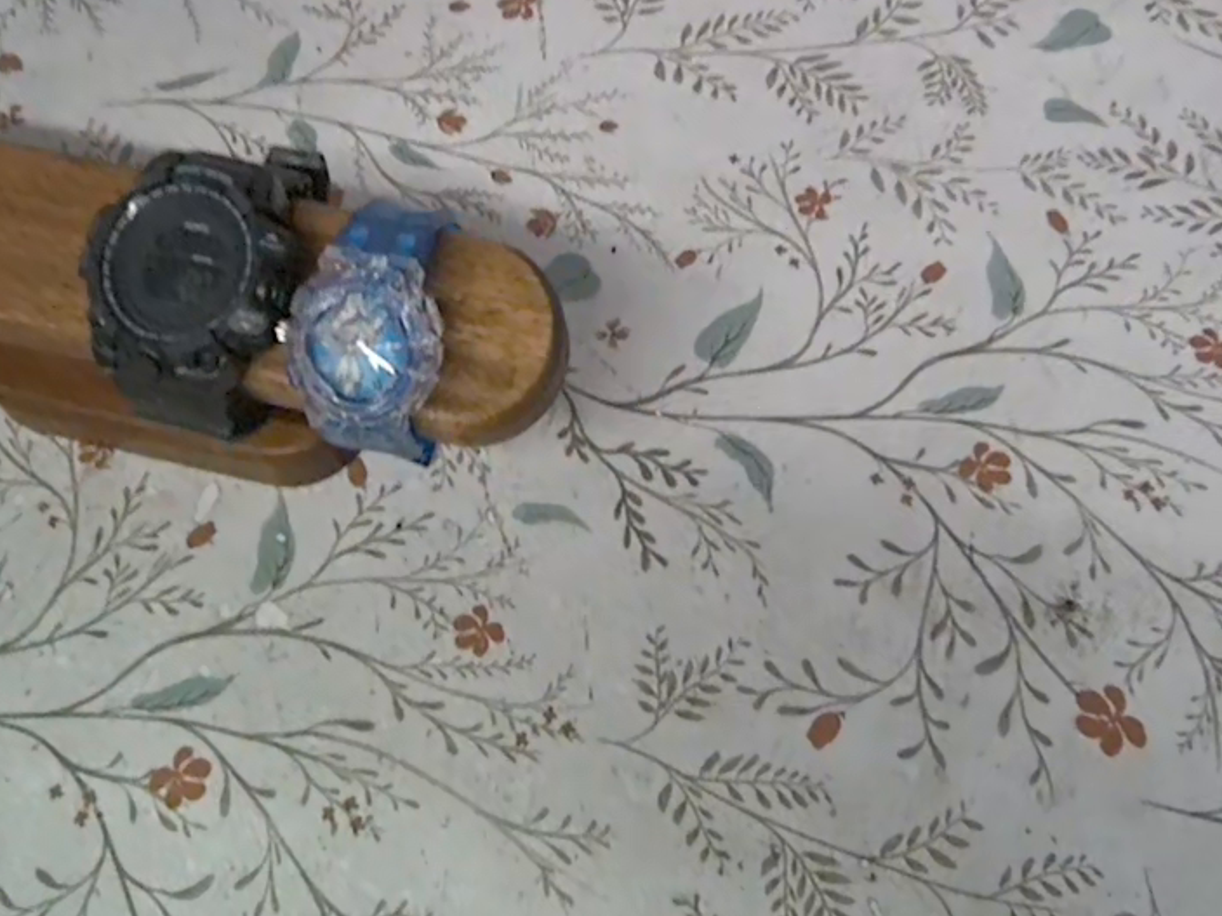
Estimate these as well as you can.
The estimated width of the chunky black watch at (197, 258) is 5.3 cm.
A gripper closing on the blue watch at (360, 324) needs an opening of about 3.7 cm.
